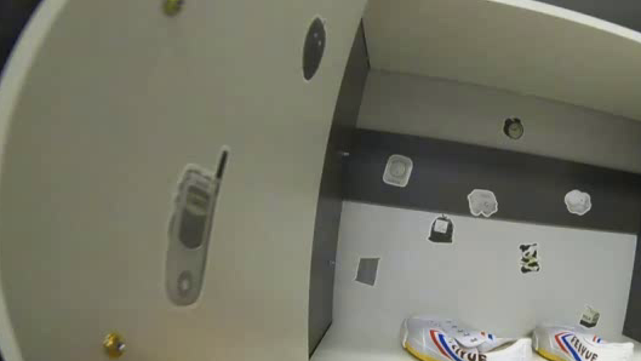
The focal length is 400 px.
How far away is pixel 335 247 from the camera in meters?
0.52

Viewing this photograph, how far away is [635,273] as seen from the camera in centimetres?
43.5

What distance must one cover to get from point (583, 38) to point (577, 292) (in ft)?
1.39

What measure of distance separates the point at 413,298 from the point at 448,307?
5.3 cm

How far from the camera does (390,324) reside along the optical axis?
520 millimetres

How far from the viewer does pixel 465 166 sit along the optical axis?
1.683 feet

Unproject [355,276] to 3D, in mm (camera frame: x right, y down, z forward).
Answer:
(44, 152, 532)

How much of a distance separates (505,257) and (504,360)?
239 mm

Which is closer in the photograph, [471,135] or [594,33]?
[594,33]

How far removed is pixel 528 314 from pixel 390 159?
33.3 cm

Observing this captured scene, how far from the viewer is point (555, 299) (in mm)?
470

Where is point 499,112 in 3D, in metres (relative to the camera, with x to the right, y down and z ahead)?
(0.256, -0.119, 0.516)

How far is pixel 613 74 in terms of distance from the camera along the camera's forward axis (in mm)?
371

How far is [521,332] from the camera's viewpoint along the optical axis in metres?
0.48

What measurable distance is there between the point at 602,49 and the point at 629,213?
31.7 centimetres

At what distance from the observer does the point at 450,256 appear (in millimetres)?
507

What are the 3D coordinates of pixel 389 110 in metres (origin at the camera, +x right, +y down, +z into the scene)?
(0.095, -0.114, 0.547)

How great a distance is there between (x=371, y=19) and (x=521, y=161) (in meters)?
0.31

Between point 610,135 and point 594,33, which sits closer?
point 594,33

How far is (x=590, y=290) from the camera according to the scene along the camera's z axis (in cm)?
45.8

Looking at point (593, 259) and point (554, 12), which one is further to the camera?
point (593, 259)
